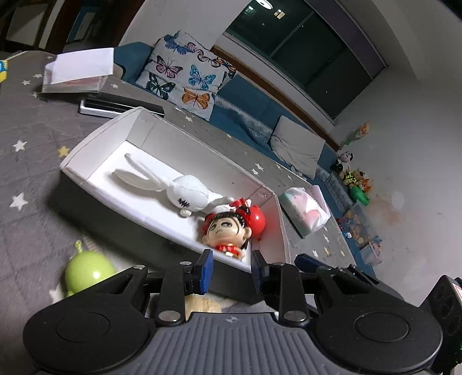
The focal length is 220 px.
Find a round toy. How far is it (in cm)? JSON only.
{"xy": [86, 271], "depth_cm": 13.3}
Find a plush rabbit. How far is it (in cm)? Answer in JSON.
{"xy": [184, 188], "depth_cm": 27.4}
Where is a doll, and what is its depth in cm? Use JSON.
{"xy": [223, 228], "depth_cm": 26.4}
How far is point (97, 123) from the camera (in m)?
0.30
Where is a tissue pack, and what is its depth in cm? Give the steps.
Pixel: (306, 210)
Endpoints: (294, 187), (318, 229)
Apparent size = √((318 - 294)² + (229 - 187)²) = 48 px
Real size ≈ 11.5 cm
Depth = focal length · real size / apparent size = 220 · 11.5 / 48 = 52.7 cm
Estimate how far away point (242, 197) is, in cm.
37.8
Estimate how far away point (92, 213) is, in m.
0.17
